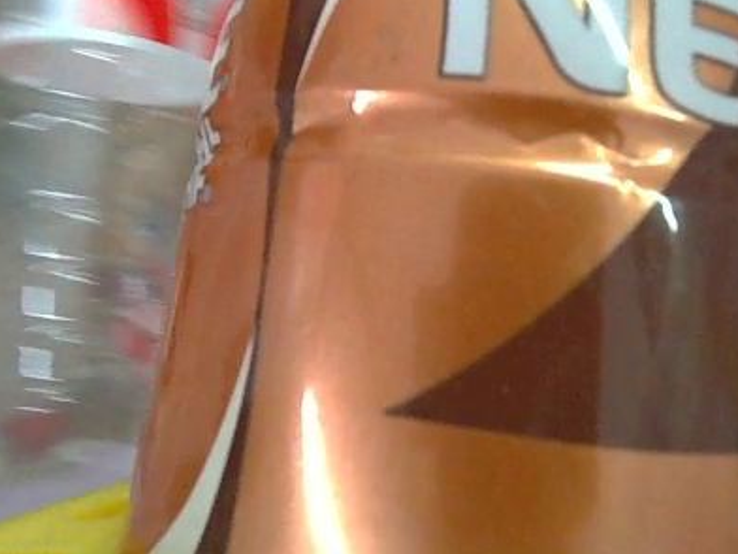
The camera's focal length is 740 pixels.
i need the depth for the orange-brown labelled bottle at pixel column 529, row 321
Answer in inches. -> 2.0
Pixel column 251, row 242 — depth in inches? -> 2.4
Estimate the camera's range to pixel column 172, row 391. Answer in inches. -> 2.6
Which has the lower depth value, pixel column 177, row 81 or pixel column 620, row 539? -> pixel column 620, row 539
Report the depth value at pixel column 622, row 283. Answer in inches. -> 2.1
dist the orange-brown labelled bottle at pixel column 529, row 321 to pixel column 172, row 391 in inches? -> 1.2
